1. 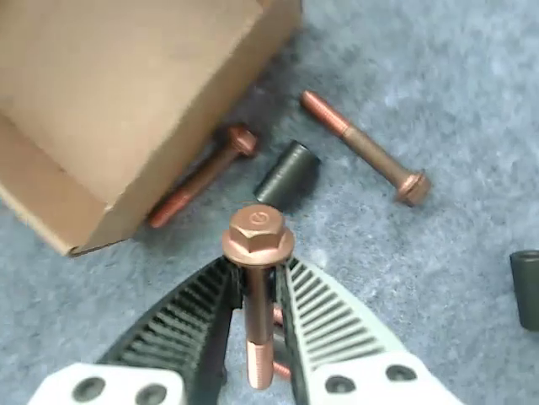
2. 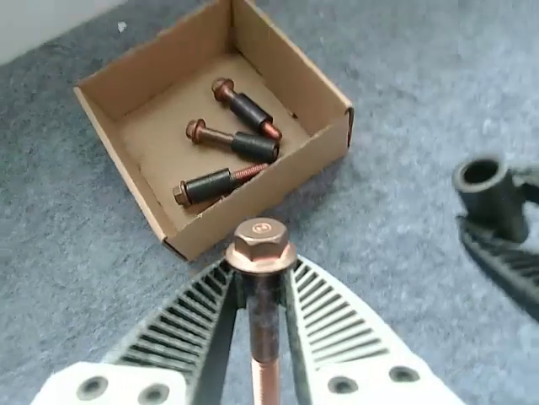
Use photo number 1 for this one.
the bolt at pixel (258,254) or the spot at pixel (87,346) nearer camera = bolt at pixel (258,254)
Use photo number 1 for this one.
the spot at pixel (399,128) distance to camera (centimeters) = 18.6
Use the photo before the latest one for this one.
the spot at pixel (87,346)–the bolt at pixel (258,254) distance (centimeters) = 16.6
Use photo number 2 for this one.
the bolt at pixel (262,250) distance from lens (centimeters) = 11.0
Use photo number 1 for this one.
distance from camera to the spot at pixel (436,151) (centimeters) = 18.5
